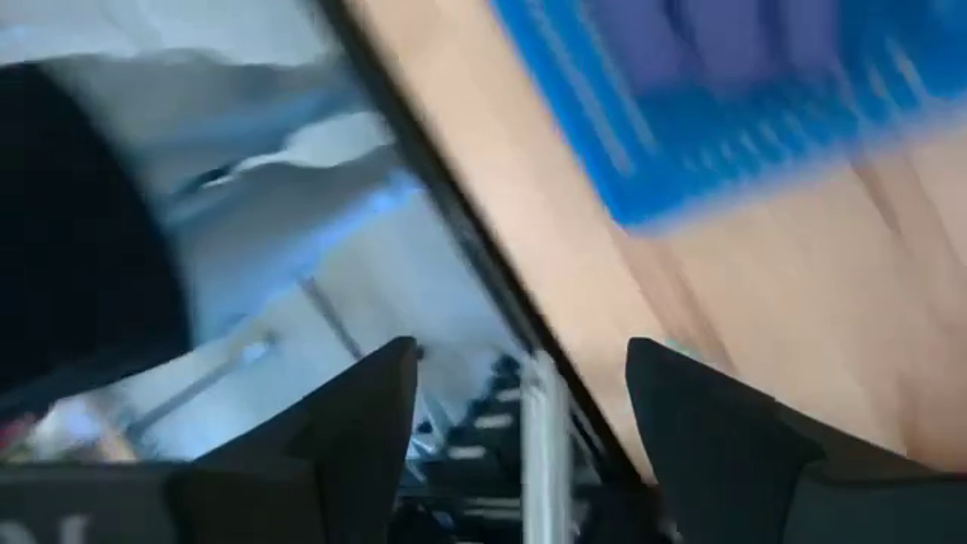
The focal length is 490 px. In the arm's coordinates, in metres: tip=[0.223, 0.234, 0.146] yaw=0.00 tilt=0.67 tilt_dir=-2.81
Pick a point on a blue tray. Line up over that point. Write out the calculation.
Blue tray: pixel (676, 145)
Where the gripper would land: (677, 202)
Gap right in the image ≈ -0.011 m
Gap up in the image ≈ 0.013 m
Image right, in the arm's axes = (cos(yaw), sin(yaw)) = (cos(0.00), sin(0.00)) = (1.000, 0.000)
Image up, in the arm's axes = (-sin(yaw), cos(yaw)) = (0.000, 1.000)
Move = gap right · image right + gap up · image up = -0.011 · (1.000, 0.000) + 0.013 · (0.000, 1.000) = (-0.011, 0.013) m
New position = tip + move = (0.223, 0.234) + (-0.011, 0.013) = (0.212, 0.247) m
Distance to move = √((-0.011)² + 0.013²) = 0.017 m
Lined up before moving (within 0.02 m)? 0.017 < 0.02, so yes
